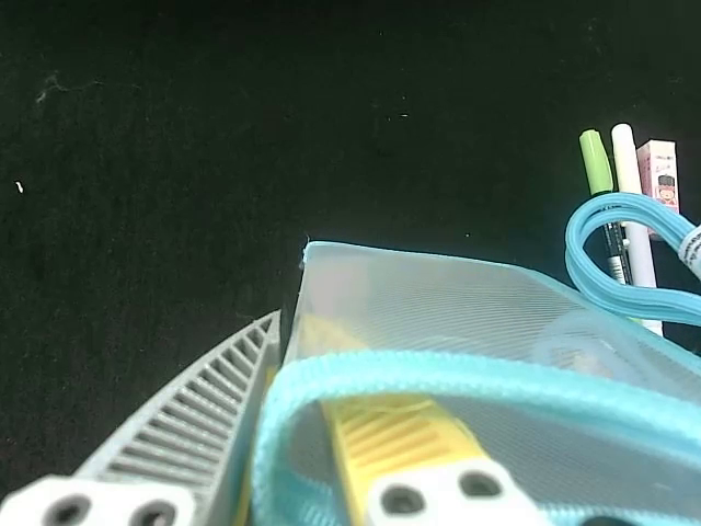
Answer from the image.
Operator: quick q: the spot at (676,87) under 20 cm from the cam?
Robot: Nope
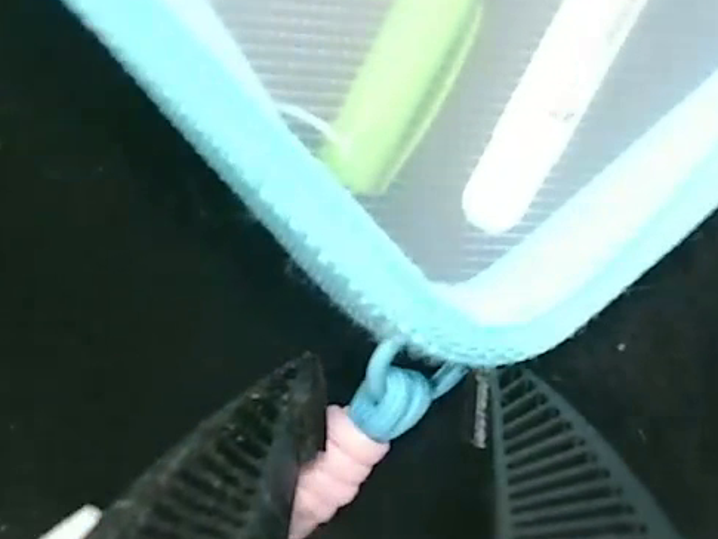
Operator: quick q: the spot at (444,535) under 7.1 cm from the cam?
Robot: Nope
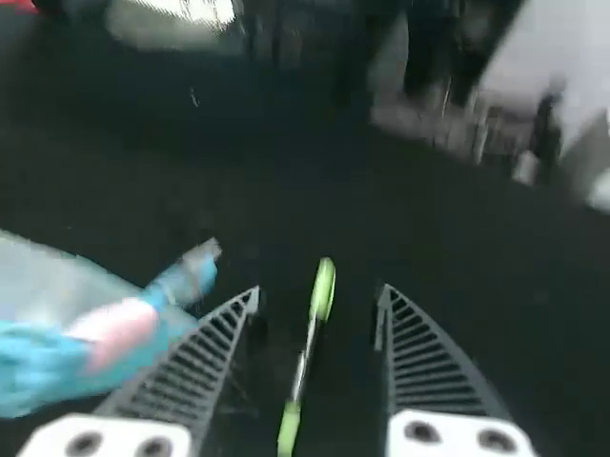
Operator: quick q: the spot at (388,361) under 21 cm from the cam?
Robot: Yep
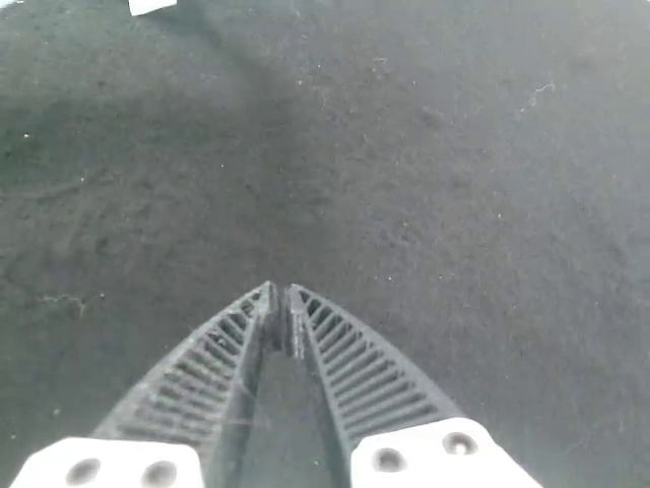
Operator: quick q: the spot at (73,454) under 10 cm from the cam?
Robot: Yep
